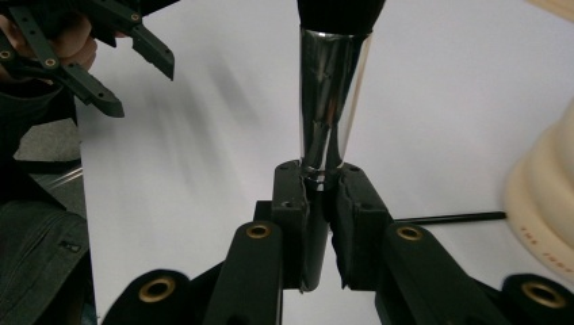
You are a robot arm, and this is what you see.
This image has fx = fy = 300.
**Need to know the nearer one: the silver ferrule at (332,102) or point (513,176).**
The silver ferrule at (332,102), it seems.

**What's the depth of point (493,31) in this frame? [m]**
Approximately 0.302 m.

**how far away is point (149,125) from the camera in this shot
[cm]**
That's 33.5 cm.

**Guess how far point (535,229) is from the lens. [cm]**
About 17.5 cm.

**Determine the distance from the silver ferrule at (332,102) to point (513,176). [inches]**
Roughly 7.7 in in a straight line.

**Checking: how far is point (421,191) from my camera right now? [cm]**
Maybe 23.0 cm.

